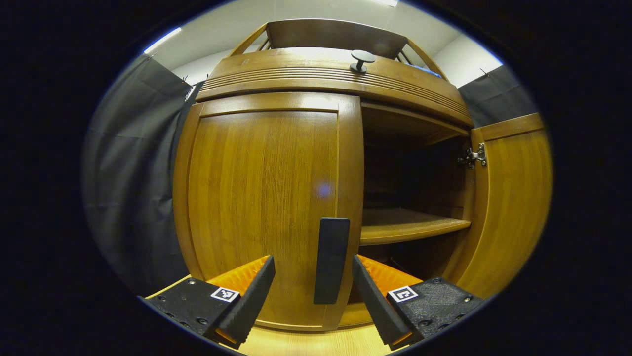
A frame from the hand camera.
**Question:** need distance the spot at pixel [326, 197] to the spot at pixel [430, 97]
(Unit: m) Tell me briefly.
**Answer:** My estimate is 0.285 m.

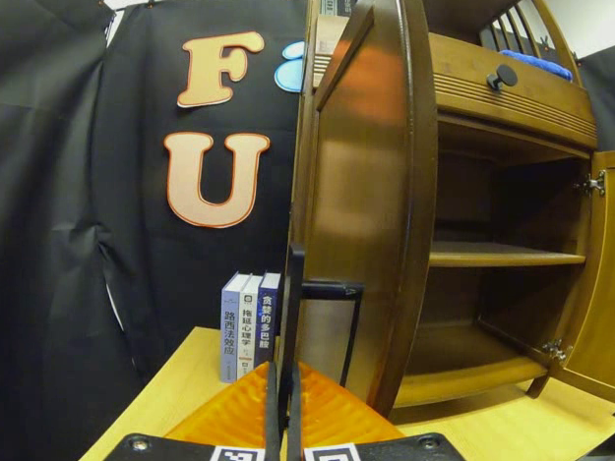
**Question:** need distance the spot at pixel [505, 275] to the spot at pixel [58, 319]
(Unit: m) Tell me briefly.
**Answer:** My estimate is 1.232 m.

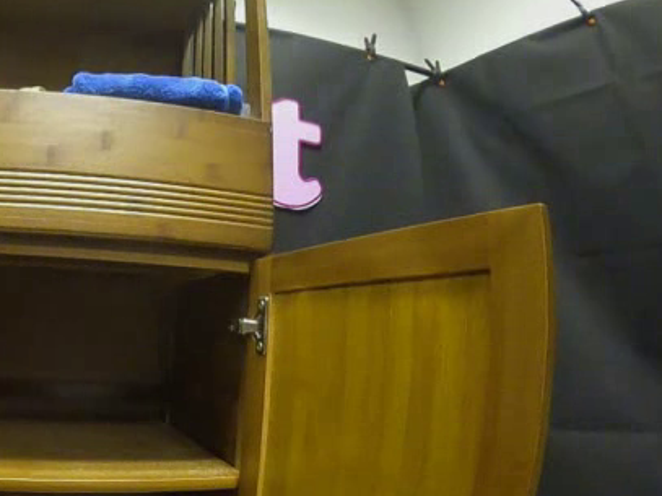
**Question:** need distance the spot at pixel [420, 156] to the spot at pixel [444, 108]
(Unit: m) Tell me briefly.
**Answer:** My estimate is 0.194 m.

